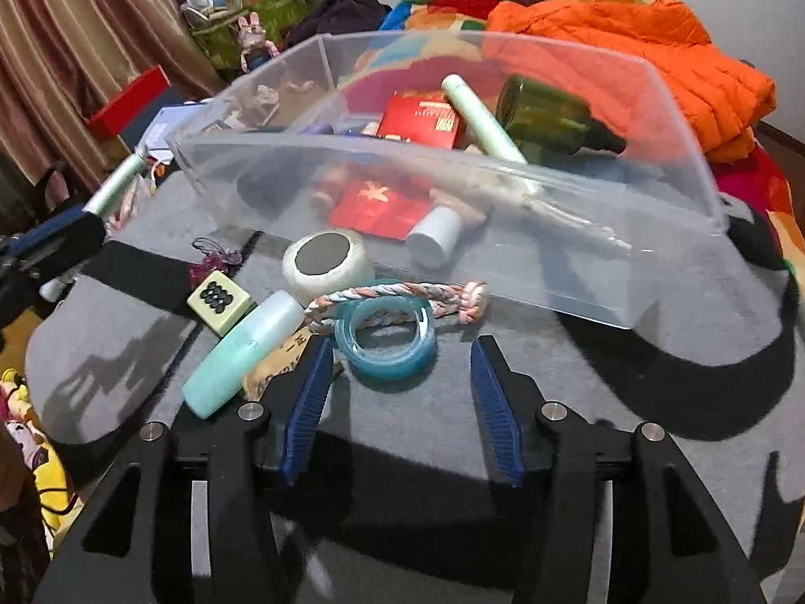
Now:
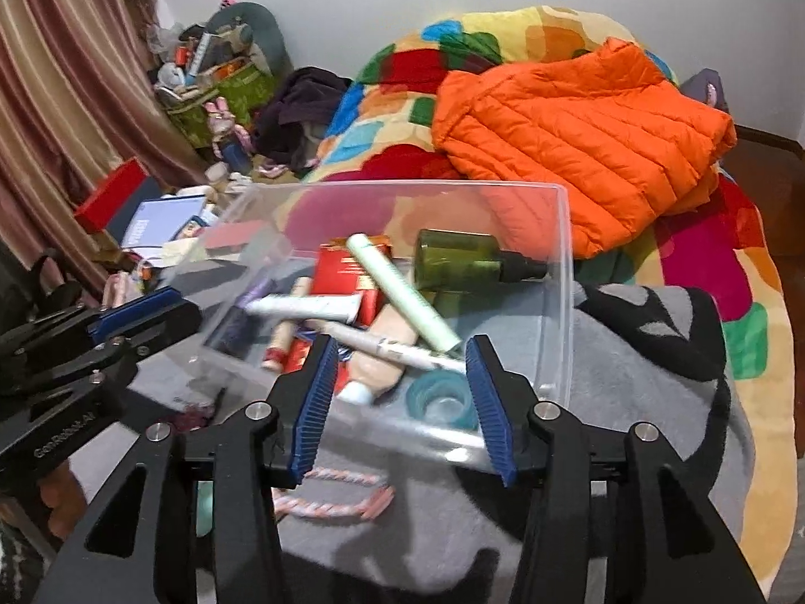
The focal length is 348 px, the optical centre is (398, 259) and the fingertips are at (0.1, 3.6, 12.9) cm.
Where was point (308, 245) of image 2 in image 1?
[365, 109]
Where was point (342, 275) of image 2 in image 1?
[417, 117]
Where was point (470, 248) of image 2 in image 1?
[560, 101]
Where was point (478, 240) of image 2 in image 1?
[568, 96]
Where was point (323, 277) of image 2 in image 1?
[393, 120]
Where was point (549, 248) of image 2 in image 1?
[628, 125]
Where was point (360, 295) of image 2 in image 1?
[438, 136]
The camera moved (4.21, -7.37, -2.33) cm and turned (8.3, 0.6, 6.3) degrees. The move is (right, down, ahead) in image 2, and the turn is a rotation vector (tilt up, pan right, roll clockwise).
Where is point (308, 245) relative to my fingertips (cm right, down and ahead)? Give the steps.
Match in image 1: (365, 109)
Lens distortion: too large to triangulate
Depth ≈ 31.3 cm
Right of the camera ≈ -8.3 cm
Down from the camera ≈ -1.3 cm
Offset = (right, down, depth) − fingertips = (-8.3, -1.3, 31.3) − (0.1, 3.6, 12.9) = (-8.4, -4.9, 18.4) cm
Would the fingertips close on that exact spot? no
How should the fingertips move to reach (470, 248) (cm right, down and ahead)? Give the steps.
Match in image 1: (560, 101)
Lens distortion: too large to triangulate
Depth ≈ 21.4 cm
Right of the camera = (x − centre x) × depth ÷ focal length = (470 − 398) × 21.4 ÷ 348 = 4.4 cm
Down from the camera = (y − centre y) × depth ÷ focal length = (248 − 259) × 21.4 ÷ 348 = -0.7 cm
Offset = (right, down, depth) − fingertips = (4.4, -0.7, 21.4) − (0.1, 3.6, 12.9) = (4.3, -4.3, 8.5) cm
Would the fingertips close on that exact spot? no
